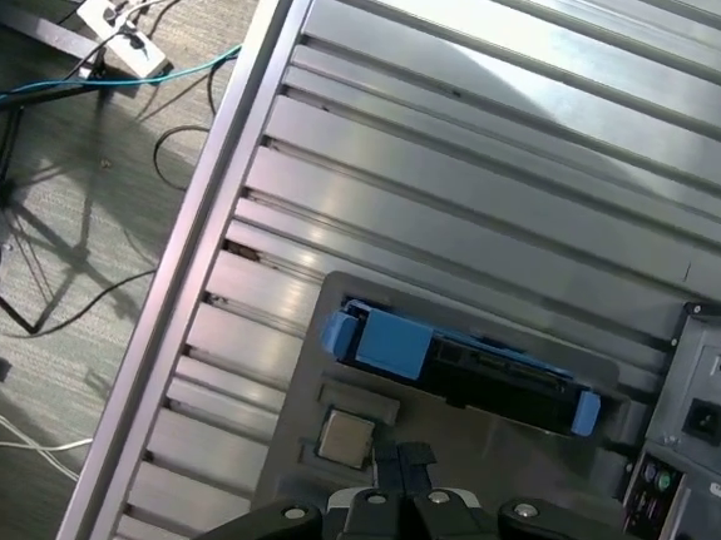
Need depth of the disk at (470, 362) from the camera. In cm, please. 19.9 centimeters.
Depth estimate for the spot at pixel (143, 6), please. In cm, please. 122.5 centimeters.
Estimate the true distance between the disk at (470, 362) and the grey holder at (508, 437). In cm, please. 17.3 centimeters.
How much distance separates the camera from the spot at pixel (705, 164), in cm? 35.9 centimeters.
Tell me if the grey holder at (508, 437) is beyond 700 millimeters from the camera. No.
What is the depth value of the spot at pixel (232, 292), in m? 0.357 meters.
